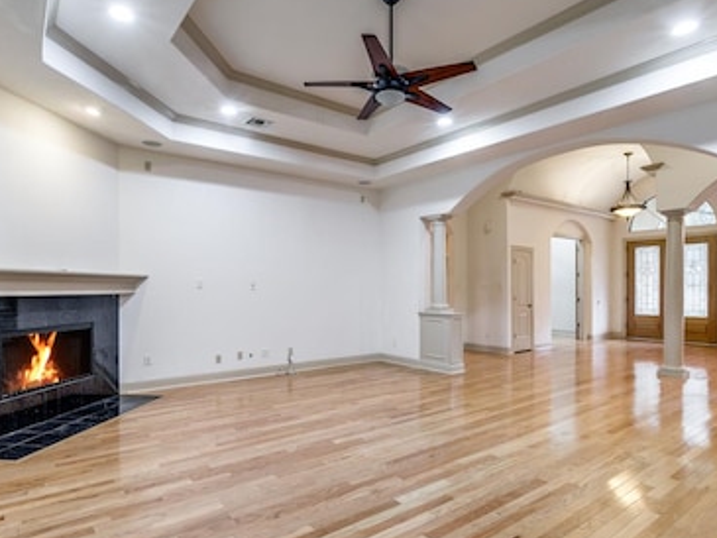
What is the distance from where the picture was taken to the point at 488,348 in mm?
8952

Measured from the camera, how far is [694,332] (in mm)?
9617

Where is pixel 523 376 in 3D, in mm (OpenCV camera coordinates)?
(2347, 1541, 6517)

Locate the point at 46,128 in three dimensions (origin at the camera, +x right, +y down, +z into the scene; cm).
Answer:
(-297, -132, 454)

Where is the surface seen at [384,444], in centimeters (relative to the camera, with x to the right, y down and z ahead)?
(21, 141, 364)

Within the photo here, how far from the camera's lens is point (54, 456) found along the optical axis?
3.40 m

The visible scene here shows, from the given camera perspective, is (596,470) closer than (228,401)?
Yes

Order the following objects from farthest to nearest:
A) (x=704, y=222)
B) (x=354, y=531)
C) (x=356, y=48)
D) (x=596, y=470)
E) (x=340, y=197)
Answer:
(x=704, y=222) > (x=340, y=197) > (x=356, y=48) > (x=596, y=470) > (x=354, y=531)

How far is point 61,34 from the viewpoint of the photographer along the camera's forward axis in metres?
3.77

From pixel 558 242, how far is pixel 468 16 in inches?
378

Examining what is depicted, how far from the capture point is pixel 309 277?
7.13 meters

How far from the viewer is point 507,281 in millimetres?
8663

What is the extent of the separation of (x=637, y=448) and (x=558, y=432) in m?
0.59

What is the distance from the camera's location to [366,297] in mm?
7745

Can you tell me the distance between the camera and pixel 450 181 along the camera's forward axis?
6762mm

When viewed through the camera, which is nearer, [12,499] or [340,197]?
[12,499]

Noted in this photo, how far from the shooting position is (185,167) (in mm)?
6072

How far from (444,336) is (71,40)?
5.36 meters

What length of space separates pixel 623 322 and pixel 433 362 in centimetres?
667

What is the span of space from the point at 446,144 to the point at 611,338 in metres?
7.68

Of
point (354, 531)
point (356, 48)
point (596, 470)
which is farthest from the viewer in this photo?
point (356, 48)

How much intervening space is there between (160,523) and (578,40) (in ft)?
14.8

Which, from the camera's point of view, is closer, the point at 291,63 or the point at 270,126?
the point at 291,63
